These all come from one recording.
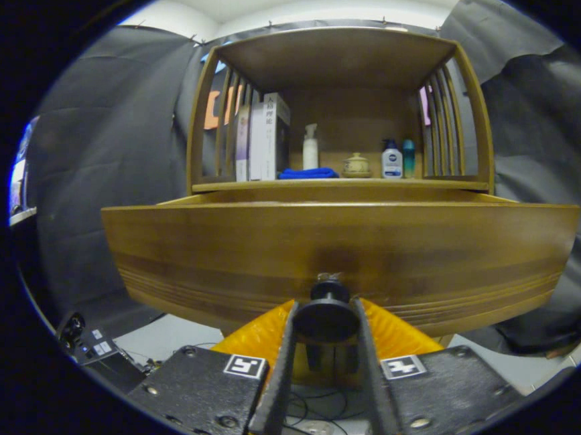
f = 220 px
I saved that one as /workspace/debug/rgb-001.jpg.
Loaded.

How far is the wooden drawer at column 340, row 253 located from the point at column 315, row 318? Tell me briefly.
Roughly 5.1 cm.
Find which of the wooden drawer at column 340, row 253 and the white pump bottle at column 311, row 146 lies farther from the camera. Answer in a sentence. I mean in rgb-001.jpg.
The more distant is the white pump bottle.
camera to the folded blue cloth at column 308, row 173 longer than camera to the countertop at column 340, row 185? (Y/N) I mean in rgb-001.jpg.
Y
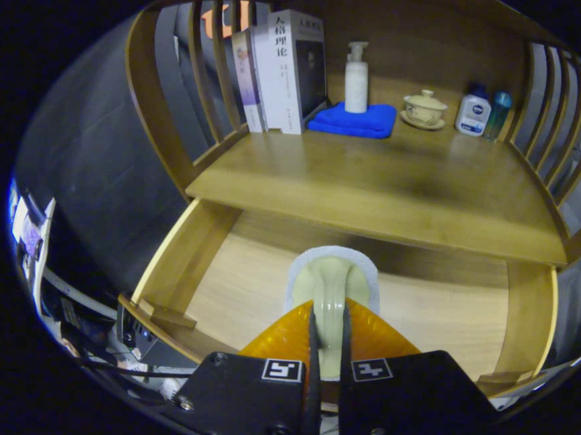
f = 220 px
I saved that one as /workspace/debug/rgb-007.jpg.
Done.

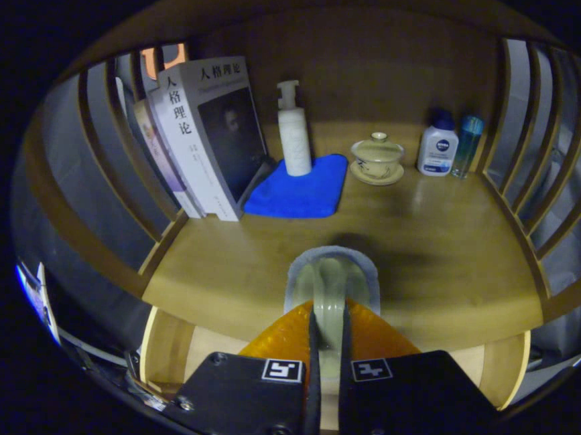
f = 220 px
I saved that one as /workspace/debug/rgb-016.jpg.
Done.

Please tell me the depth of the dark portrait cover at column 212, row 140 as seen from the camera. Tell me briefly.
About 23.7 cm from the camera.
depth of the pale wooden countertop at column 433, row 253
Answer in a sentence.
Its depth is about 20.5 cm.
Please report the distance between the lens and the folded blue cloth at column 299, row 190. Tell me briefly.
30.9 cm, roughly.
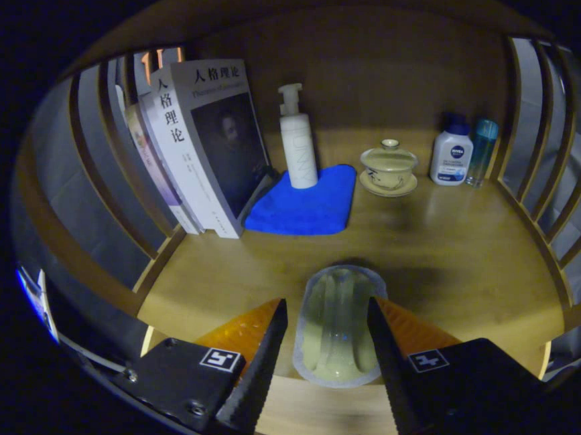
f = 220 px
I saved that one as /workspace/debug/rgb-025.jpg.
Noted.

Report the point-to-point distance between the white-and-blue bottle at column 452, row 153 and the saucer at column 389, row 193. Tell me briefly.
Straight line: 12.4 cm.
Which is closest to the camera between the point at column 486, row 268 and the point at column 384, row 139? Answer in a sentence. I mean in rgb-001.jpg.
It looks like the point at column 486, row 268 is nearer.
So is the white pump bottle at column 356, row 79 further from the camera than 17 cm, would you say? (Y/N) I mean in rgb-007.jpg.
Y
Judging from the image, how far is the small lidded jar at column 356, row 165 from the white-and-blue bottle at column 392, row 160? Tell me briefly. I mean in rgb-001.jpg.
Around 11.9 cm.
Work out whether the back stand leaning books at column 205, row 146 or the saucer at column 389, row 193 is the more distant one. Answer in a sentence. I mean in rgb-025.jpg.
That's the saucer.
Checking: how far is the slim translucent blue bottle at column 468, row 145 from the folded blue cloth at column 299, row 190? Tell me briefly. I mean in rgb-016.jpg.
Somewhere around 29.4 cm.
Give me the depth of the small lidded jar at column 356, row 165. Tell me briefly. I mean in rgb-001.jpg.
Close to 54.2 cm.
